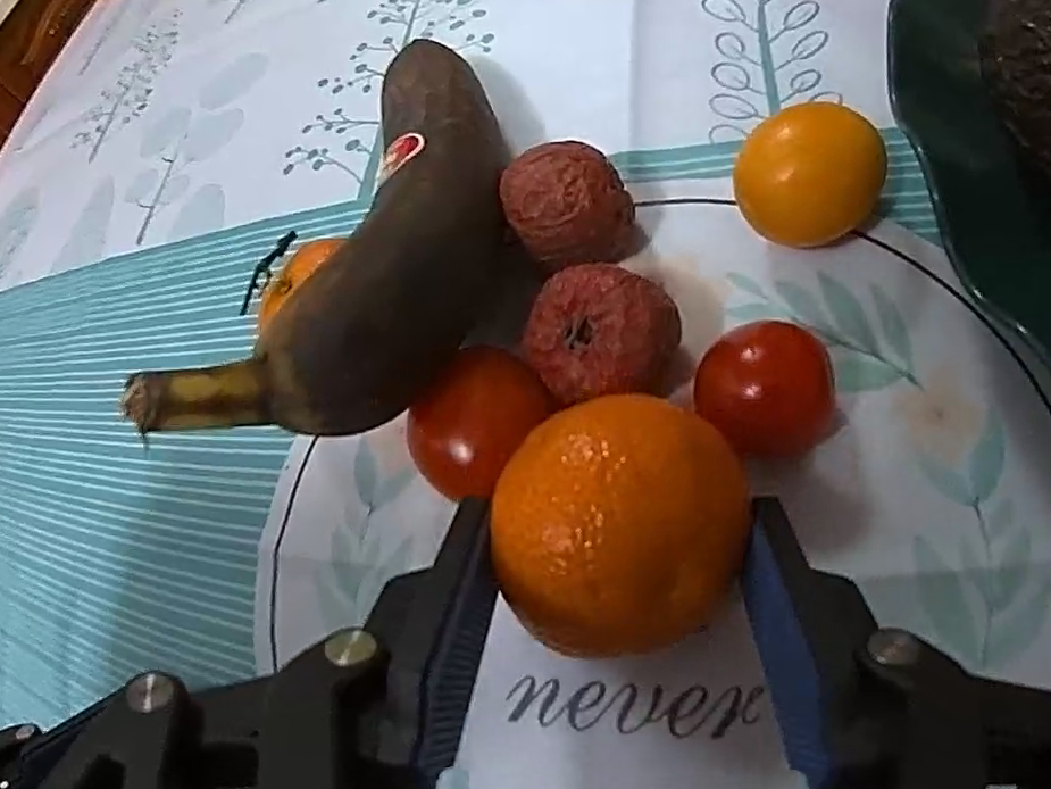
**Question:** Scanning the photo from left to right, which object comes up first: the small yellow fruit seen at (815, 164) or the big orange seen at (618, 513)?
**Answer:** The big orange

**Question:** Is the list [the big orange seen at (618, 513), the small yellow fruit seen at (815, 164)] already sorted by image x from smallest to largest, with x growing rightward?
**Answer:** Yes

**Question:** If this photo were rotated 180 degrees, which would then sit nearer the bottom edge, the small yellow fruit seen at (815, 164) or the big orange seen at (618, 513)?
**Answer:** The small yellow fruit

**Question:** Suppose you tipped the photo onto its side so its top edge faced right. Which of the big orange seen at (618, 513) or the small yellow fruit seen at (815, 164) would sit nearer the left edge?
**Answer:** The big orange

